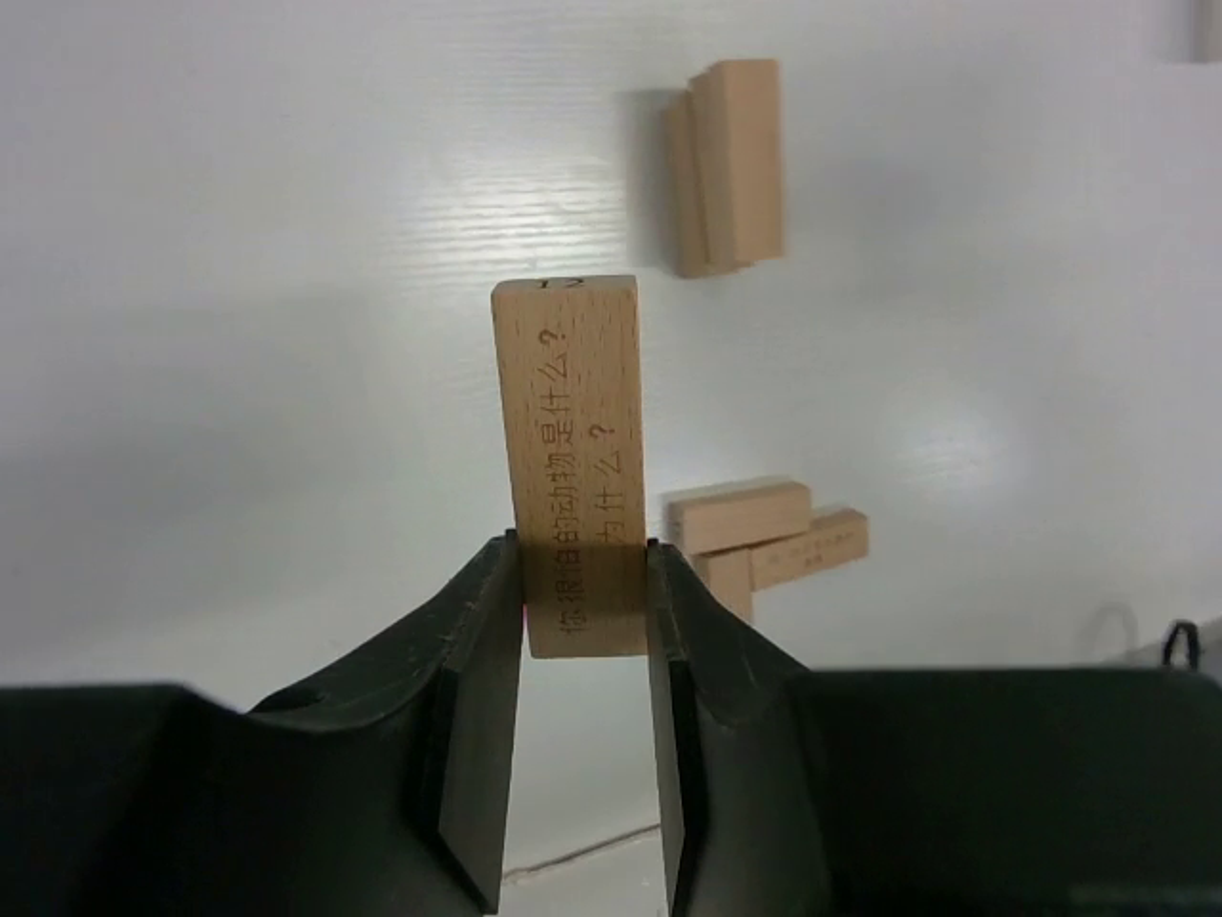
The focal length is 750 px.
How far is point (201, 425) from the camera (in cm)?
29.6
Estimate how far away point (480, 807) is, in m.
0.094
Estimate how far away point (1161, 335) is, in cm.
48.3
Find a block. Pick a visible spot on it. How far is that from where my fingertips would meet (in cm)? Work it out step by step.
Where the fingertips would meet: pixel (584, 552), depth ≈ 14.9 cm
Block: pixel (566, 329), depth ≈ 12.5 cm
Forward = object depth - fingertip depth = 12.5 - 14.9 = -2.4 cm
Right of the fingertips ≈ -0.2 cm
Down from the fingertips ≈ -4.0 cm
Total distance = √(forward² + right² + down²) = √((-2.4)² + (-0.2)² + (-4.0)²) = 4.7 cm
